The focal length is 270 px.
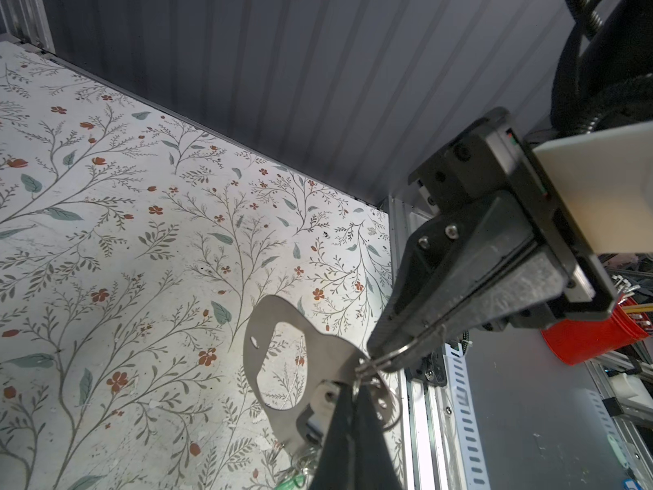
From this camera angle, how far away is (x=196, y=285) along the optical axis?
35.9 centimetres

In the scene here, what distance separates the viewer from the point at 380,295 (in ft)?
1.521

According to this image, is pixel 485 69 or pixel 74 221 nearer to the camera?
pixel 74 221

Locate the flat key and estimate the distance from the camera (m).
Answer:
(329, 353), 0.116 m

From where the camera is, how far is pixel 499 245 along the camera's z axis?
102 mm

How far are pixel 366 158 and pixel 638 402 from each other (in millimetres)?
810

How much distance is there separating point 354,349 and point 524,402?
1.681ft

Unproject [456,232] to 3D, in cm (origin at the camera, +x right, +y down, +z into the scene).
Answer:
(6.1, -0.6, 12.4)

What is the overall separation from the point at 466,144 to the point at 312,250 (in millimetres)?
367

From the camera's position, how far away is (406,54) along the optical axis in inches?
18.55

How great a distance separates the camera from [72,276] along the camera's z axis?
1.043ft

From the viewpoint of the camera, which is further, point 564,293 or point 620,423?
point 620,423

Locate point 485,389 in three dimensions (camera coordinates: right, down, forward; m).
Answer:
(0.262, 0.222, 0.428)

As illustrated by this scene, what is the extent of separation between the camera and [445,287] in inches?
4.01

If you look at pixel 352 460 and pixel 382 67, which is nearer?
pixel 352 460

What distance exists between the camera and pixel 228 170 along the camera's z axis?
503 millimetres

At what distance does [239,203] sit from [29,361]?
28.2 centimetres

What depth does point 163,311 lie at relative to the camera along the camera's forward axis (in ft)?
1.078
